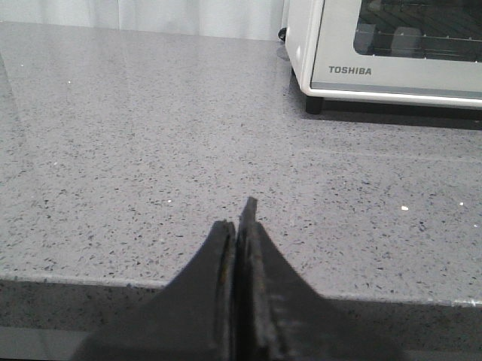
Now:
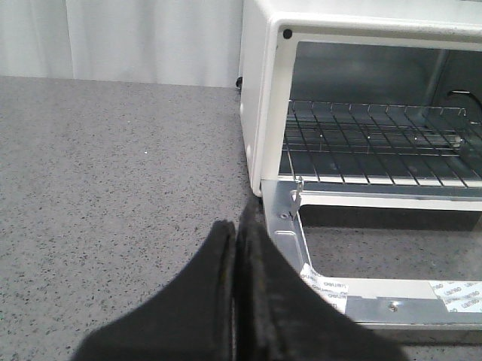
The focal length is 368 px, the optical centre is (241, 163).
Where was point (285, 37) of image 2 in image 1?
out of view
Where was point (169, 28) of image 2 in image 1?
out of view
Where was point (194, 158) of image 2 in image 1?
[238, 85]
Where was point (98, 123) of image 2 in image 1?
[142, 58]
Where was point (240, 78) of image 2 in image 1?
[283, 29]
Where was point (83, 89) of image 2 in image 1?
[128, 37]
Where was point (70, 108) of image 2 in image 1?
[116, 48]
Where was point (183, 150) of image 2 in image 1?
[226, 79]
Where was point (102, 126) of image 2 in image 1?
[146, 61]
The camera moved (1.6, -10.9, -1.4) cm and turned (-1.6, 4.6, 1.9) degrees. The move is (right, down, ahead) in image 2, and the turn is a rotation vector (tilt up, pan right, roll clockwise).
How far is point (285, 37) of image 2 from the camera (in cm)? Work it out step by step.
Match in image 1: out of view, so can't triangulate
Estimated depth ~ 30.2 cm
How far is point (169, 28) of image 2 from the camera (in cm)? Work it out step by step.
Match in image 1: out of view, so can't triangulate
Estimated depth ~ 67.3 cm
